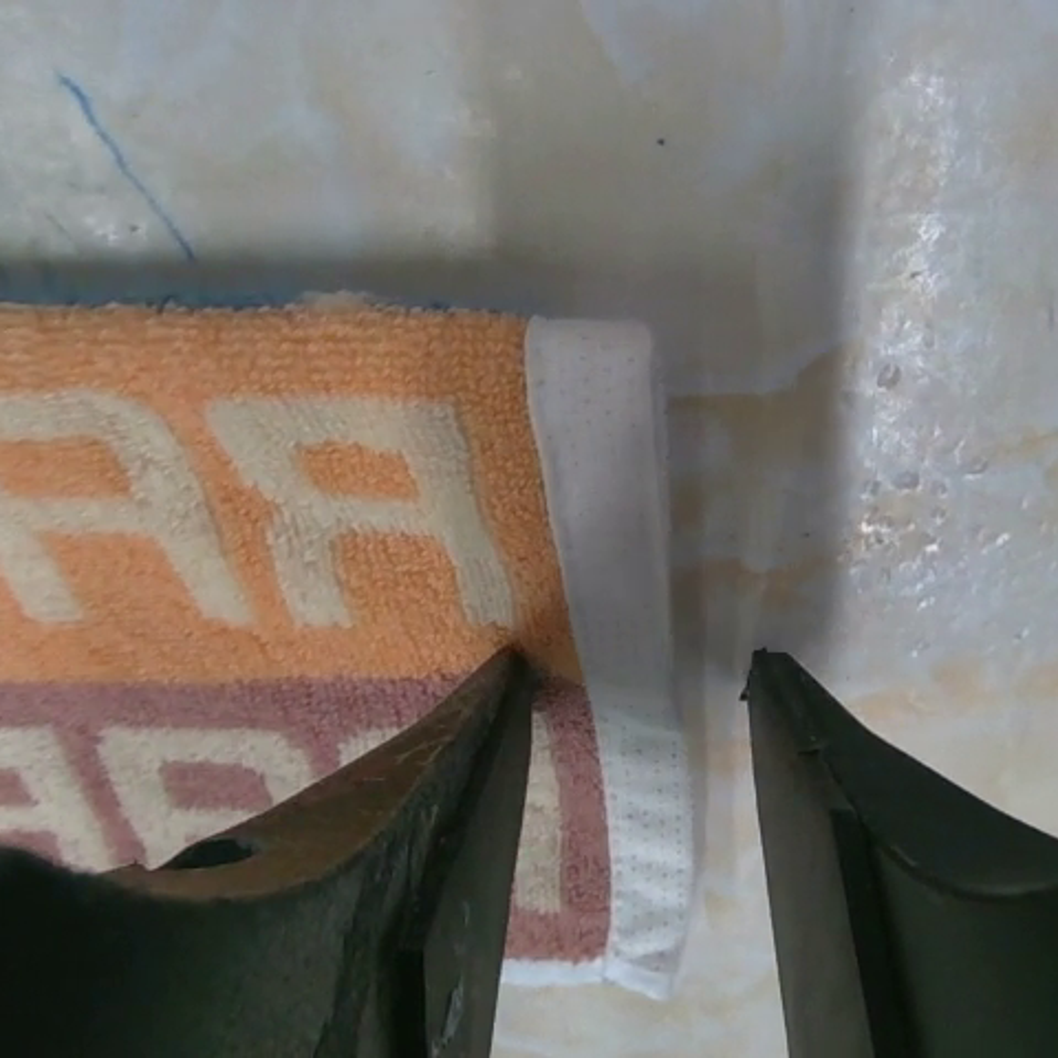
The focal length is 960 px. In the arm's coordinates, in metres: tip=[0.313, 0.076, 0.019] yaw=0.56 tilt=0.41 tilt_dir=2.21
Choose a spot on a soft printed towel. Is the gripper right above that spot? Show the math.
Soft printed towel: at (146, 541)
Going straight down, the gripper lands at: (645, 666)
Offset right in the image ~ -0.070 m
Offset up in the image ~ 0.025 m
Image right, in the arm's axes = (cos(yaw), sin(yaw)) = (cos(0.56), sin(0.56)) = (0.847, 0.531)
Image up, in the arm's axes = (-sin(yaw), cos(yaw)) = (-0.531, 0.847)
Move = offset right * image right + offset up * image up = -0.070 * (0.847, 0.531) + 0.025 * (-0.531, 0.847) = (-0.073, -0.016) m
New position = tip + move = (0.313, 0.076) + (-0.073, -0.016) = (0.240, 0.060) m
Distance to move = sqrt((-0.073)**2 + (-0.016)**2) = 0.075 m
Lined up (within 0.02 m)? 0.075 >= 0.02, so no
